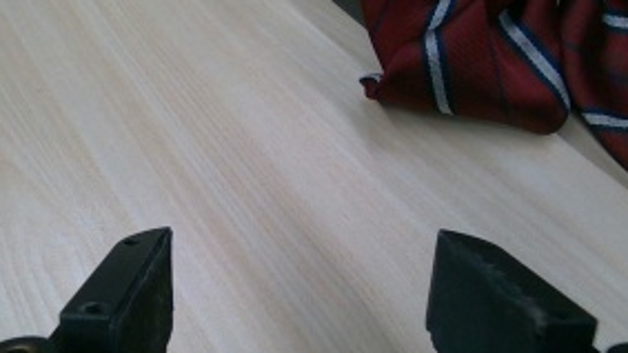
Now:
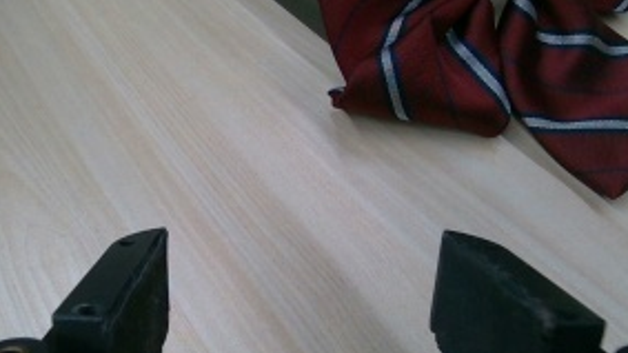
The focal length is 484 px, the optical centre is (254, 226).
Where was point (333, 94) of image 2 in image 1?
[366, 82]
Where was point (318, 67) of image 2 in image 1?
[347, 50]
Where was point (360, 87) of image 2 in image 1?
[399, 76]
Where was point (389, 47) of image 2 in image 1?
[435, 31]
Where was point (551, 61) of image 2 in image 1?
[618, 47]
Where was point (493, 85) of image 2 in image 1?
[551, 75]
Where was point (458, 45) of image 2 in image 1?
[512, 29]
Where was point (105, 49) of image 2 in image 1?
[111, 27]
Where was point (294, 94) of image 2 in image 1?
[320, 80]
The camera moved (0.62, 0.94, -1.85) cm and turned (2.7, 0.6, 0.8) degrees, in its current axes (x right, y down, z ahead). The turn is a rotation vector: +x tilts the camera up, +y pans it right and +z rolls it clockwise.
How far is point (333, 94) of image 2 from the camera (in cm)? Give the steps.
Match in image 1: (366, 82)
Lens distortion: small
Without the rotation = (366, 82) rotated by (-2.7, -0.6, -0.8) degrees = (357, 105)
Shift in x = 357 - 333 = 24 px
Pixels from centre = 357 - 254 = 103 px
Depth = (focal length * move right - pixels from centre * move ahead) / shift = (484 * 0.62 - 103 * (-1.85)) / 24 = (300.08 - (-190.55)) / 24 = 490.63 / 24 = 20.4 cm
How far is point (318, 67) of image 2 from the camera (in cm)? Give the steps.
Match in image 1: (347, 50)
Lens distortion: small
Without the rotation = (347, 50) rotated by (-2.7, -0.6, -0.8) degrees = (338, 75)
Shift in x = 338 - 318 = 20 px
Pixels from centre = 338 - 254 = 84 px
Depth = (focal length * move right - pixels from centre * move ahead) / shift = (484 * 0.62 - 84 * (-1.85)) / 20 = (300.08 - (-155.4)) / 20 = 455.48 / 20 = 22.8 cm
